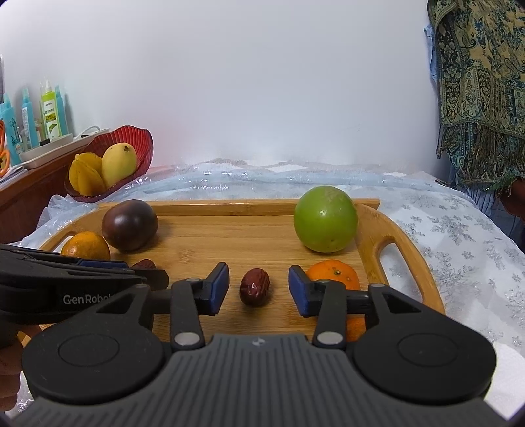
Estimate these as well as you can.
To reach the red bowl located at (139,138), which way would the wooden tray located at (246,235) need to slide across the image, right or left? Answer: left
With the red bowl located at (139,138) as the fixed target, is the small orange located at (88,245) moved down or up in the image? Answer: up
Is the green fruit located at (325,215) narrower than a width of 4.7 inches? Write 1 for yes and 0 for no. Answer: 1
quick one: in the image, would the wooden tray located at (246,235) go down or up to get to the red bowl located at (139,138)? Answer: up
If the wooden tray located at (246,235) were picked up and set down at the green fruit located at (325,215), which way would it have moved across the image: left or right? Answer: right
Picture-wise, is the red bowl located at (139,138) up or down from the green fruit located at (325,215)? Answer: up
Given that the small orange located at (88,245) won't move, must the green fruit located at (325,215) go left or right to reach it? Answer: left
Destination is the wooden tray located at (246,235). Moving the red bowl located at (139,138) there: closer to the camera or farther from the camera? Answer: closer
